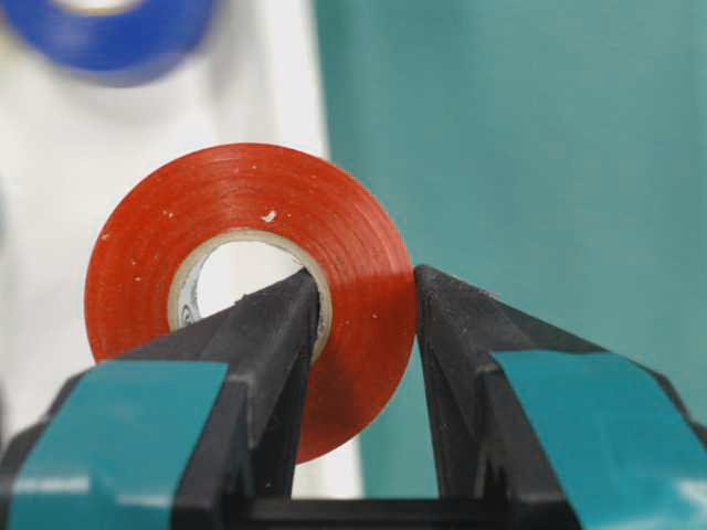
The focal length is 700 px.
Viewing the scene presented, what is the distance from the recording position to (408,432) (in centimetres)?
24.3

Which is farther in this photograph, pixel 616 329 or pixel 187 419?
pixel 616 329

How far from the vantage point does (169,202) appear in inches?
5.35

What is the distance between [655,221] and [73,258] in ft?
0.659

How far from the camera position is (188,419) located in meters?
0.077

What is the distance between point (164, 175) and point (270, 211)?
2.2 cm

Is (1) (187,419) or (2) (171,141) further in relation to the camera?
(2) (171,141)

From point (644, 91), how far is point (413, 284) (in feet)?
0.468

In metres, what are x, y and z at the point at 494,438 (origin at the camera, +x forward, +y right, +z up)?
(0.083, 0.018, -0.021)

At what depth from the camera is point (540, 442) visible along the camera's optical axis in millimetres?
74

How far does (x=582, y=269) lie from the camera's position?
239mm

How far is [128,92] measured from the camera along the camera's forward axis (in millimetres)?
243

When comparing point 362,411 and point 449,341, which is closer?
point 449,341

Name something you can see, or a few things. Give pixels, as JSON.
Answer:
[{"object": "glossy red-orange tape roll", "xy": [249, 283]}]

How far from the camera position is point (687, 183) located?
0.774ft

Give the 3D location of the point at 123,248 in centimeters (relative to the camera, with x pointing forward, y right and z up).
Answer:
(13.6, -4.3, 0.2)

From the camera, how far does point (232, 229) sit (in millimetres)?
137

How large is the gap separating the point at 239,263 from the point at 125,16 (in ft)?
0.287
